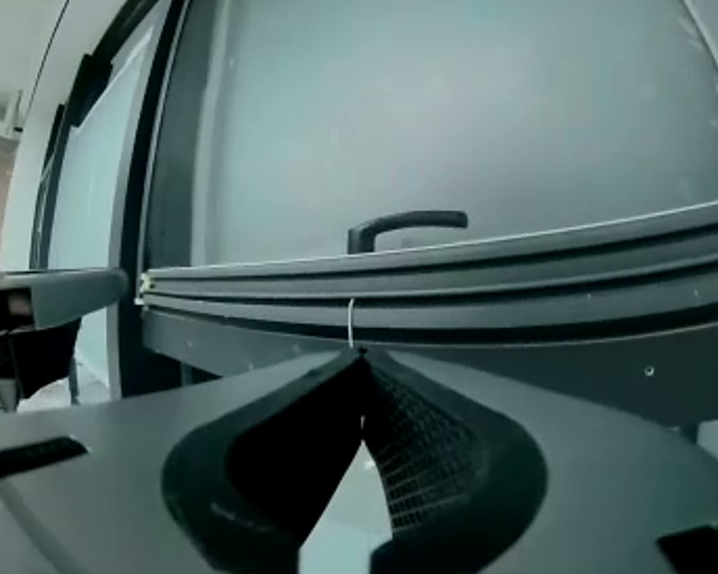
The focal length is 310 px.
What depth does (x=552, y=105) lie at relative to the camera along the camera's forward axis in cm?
23.2

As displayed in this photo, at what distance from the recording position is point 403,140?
1.036 ft

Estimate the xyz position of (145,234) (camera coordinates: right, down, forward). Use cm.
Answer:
(-36.4, -7.0, 47.5)

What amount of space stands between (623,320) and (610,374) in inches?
1.45

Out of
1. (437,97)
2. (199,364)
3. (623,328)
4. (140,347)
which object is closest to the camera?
(623,328)

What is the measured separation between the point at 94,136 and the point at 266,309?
1.50 m

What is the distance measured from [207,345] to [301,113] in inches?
13.48

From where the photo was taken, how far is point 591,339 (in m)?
0.19

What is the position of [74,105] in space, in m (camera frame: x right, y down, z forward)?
(-1.901, -1.040, 1.400)

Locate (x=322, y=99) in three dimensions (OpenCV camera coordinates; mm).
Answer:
(-51, -252, 374)

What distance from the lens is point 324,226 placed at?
0.38m

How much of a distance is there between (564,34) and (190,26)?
708mm

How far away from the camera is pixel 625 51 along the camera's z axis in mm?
185

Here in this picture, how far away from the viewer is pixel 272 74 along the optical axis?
0.43 m

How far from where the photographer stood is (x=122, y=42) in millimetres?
1281

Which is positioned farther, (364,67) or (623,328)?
(364,67)

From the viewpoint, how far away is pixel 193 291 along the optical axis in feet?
1.35

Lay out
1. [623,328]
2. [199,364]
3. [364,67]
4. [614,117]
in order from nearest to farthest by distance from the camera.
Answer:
[623,328] < [614,117] < [364,67] < [199,364]

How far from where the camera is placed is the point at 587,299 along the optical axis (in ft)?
0.59

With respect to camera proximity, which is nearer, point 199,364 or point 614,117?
point 614,117

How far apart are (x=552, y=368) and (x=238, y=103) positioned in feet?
1.91

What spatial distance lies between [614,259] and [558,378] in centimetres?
8.5

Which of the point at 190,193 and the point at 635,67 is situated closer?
the point at 635,67
